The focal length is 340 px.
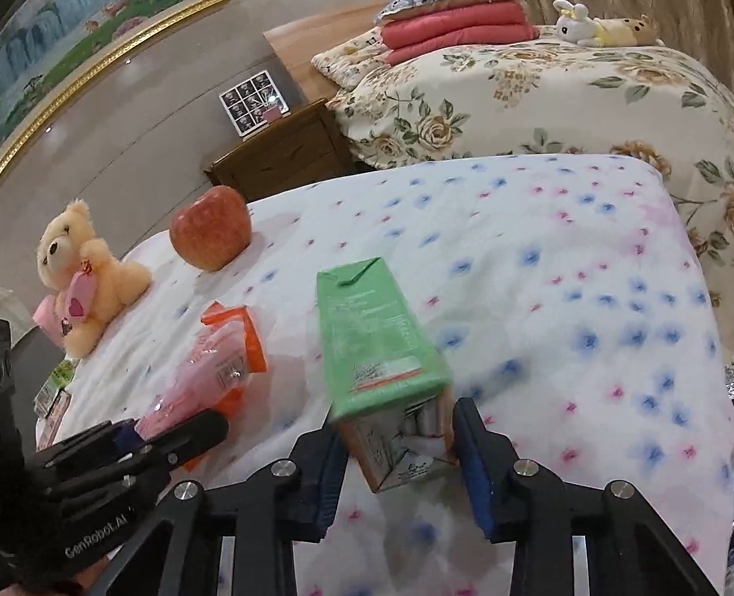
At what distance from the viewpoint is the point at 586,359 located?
0.387 feet

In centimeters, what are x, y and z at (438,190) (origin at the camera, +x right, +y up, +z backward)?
(5.7, 8.8, -25.8)

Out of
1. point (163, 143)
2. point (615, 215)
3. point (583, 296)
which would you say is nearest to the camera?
point (583, 296)

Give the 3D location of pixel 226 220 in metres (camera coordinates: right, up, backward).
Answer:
(-0.139, 0.077, -0.304)

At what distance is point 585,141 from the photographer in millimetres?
564

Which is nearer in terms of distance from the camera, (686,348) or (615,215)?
(686,348)

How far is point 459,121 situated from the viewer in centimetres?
84.1

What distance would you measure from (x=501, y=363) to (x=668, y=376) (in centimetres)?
7.7

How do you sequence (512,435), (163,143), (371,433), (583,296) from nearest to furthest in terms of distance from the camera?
(371,433)
(512,435)
(583,296)
(163,143)

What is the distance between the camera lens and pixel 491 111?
2.429 feet

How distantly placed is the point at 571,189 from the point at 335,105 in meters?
1.265

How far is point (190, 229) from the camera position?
0.941 feet

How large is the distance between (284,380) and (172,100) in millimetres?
1609

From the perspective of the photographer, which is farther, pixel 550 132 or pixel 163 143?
pixel 163 143

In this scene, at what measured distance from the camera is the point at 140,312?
0.372m

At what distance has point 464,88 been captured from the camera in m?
0.771

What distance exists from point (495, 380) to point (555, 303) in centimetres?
5.0

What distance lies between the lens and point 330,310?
0.124 meters

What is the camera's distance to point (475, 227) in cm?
20.7

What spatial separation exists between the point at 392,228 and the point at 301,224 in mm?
116

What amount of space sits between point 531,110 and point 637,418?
80.3 centimetres

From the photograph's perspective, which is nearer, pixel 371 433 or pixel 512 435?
pixel 371 433

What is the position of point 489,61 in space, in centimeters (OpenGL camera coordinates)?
(31.5, 66.4, -71.0)
